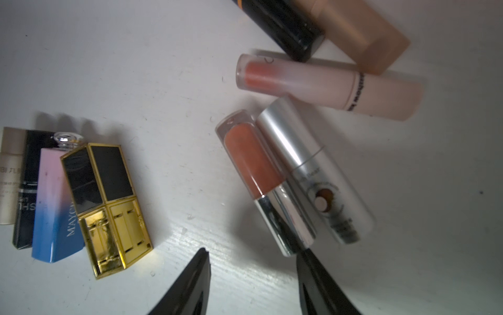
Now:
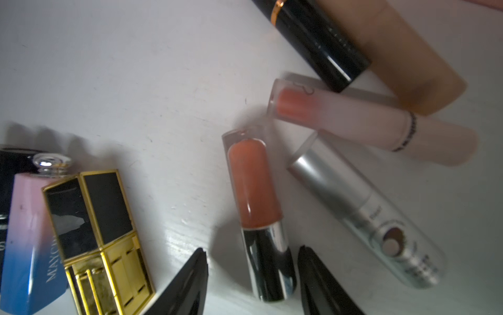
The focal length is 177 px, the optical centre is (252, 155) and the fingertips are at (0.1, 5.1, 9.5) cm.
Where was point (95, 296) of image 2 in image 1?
[102, 242]
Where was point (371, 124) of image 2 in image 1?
[323, 85]
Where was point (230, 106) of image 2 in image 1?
[209, 85]
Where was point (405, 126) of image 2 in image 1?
[353, 83]
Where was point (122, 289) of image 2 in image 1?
[123, 238]
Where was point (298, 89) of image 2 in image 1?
[261, 60]
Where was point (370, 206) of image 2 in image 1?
[311, 165]
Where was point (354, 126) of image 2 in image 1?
[310, 88]
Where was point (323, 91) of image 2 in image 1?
[283, 60]
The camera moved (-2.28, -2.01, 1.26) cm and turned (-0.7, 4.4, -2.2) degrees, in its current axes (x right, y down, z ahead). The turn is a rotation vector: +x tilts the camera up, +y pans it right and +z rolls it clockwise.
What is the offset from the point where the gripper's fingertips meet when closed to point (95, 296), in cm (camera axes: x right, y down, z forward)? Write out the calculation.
Match in image 1: (102, 242)
Lens distortion: small
With the camera's turn undone = (102, 242) rotated by (0.7, -4.4, 2.2) degrees = (74, 239)
Shift in y = 239 - 296 = -57 px
Pixels from centre = 239 - 155 = 84 px
Depth = (focal length * move down - pixels from centre * move ahead) / shift = (177 * (-2.01) - 84 * 1.26) / (-57) = (-355.77 - 105.84) / (-57) = -461.61 / (-57) = 8.1 cm
Right of the camera: about -7.2 cm
Down from the camera: about 6.0 cm
From the fingertips = (right, down, depth) - fingertips = (-7.2, 6.0, 8.1) - (0.1, 5.1, 9.5) = (-7.3, 0.9, -1.4) cm
Is that point where the fingertips would close? no
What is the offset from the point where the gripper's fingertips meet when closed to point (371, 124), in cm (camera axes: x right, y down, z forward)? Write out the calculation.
Match in image 1: (323, 85)
Lens distortion: small
With the camera's turn undone = (323, 85) rotated by (0.7, -4.4, 2.2) degrees = (311, 87)
Shift in x = 311 - 371 = -60 px
Pixels from centre = 311 - 252 = 59 px
Depth = (focal length * move right - pixels from centre * move ahead) / shift = (177 * (-2.28) - 59 * 1.26) / (-60) = (-403.56 - 74.34) / (-60) = -477.9 / (-60) = 8.0 cm
Right of the camera = (x - centre x) * depth / focal length = (371 - 252) * 8.0 / 177 = 5.4 cm
Down from the camera = (y - centre y) * depth / focal length = (124 - 155) * 8.0 / 177 = -1.4 cm
From the fingertips = (right, down, depth) - fingertips = (5.4, -1.4, 8.0) - (0.1, 5.1, 9.5) = (5.3, -6.5, -1.5) cm
Is that point where the fingertips would close? no
